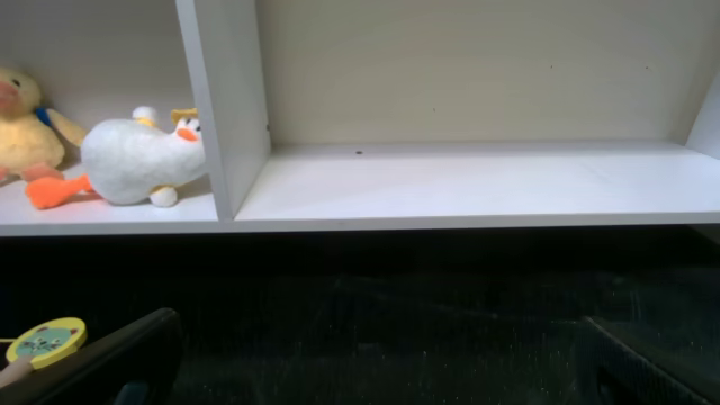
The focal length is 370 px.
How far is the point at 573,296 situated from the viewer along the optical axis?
34.8 centimetres

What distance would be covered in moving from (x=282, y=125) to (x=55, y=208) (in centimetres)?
25.3

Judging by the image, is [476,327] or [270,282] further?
[270,282]

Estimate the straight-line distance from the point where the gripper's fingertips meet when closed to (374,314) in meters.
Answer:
0.245

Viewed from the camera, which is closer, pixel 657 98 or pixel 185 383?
pixel 185 383

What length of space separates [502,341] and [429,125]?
0.286 m

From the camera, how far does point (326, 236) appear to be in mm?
448

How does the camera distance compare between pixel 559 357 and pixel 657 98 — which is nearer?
pixel 559 357

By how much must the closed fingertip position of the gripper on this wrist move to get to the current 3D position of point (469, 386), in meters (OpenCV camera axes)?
(0.081, 0.102, 0.169)

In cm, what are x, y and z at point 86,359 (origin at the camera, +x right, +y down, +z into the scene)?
(-5.3, 3.0, 7.2)

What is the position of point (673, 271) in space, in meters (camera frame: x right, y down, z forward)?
(0.325, 0.068, 0.377)

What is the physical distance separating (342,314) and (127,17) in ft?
1.265

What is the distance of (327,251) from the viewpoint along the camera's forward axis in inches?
16.69

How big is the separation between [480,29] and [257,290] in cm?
38.7

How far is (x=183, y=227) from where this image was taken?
314 mm

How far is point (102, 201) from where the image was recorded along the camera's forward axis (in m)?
0.345

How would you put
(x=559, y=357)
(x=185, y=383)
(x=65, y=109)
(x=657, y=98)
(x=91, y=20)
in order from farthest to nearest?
(x=657, y=98) → (x=65, y=109) → (x=91, y=20) → (x=185, y=383) → (x=559, y=357)

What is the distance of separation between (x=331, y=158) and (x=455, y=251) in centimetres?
18.1

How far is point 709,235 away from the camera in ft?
1.331

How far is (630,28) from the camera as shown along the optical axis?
43.8 centimetres

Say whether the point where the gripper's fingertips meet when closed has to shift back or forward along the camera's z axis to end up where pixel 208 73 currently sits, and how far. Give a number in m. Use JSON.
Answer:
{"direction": "forward", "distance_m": 0.162}

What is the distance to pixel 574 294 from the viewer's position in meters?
0.351

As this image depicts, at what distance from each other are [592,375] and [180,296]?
36.5 centimetres

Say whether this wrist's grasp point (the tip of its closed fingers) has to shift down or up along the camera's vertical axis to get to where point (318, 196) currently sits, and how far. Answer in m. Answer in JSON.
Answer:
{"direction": "up", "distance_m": 0.040}

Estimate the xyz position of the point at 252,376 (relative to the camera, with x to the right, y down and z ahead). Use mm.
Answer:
(-80, 130, 279)

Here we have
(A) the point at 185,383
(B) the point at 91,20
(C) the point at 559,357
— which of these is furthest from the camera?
(B) the point at 91,20

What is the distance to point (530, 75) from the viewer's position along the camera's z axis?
1.512 ft
